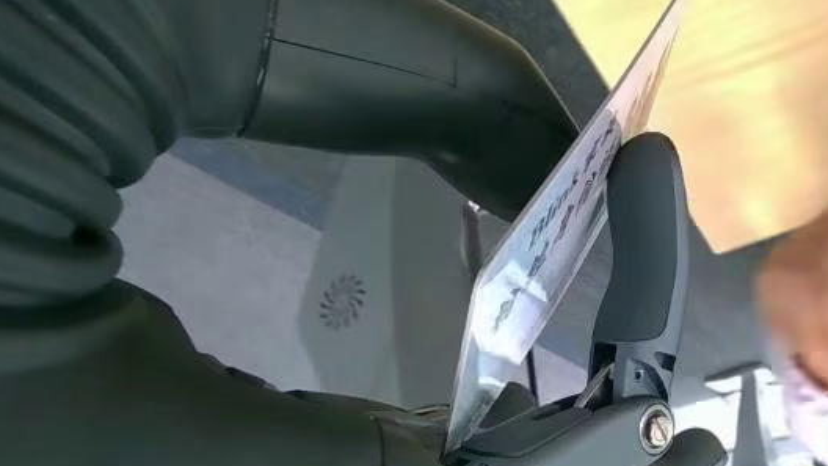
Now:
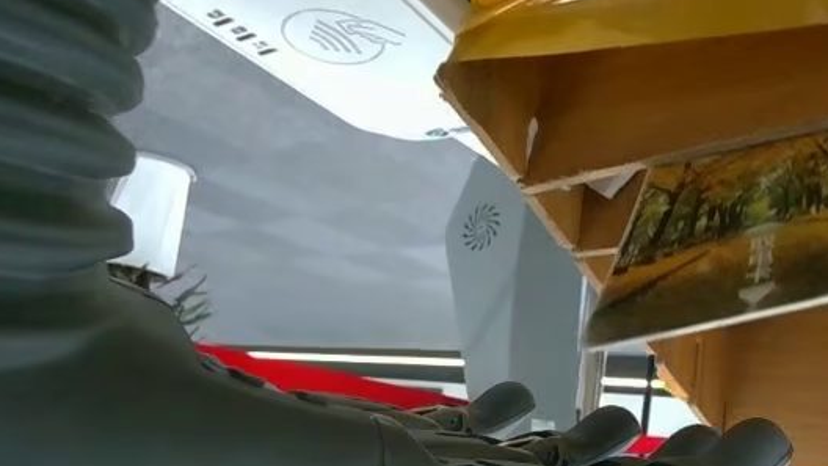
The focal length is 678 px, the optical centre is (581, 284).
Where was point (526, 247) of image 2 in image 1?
[400, 310]
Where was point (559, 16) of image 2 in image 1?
out of view
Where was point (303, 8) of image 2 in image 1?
out of view
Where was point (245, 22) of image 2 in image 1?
out of view
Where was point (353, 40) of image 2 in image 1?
out of view
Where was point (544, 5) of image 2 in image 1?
out of view
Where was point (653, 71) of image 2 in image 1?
out of view
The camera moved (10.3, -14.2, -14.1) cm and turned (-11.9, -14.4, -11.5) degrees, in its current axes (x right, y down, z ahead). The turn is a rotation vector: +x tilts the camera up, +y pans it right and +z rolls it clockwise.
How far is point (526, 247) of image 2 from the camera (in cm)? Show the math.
Match in image 1: (400, 310)
Lens distortion: small
Without the rotation = (400, 310) rotated by (11.9, 14.4, 11.5) degrees = (585, 150)
Parallax in y = 150 - 247 = -97 px
Pixels from centre = 150 - 284 = -134 px
Depth = (focal length * move down - pixels from centre * move ahead) / parallax = (678 * (-14.2) - (-134) * (-14.1)) / (-97) = (-9627.6 - 1889.4) / (-97) = -11517 / (-97) = 118.7 cm
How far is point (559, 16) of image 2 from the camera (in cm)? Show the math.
Match in image 1: out of view, so can't triangulate
Depth: about 13.5 cm
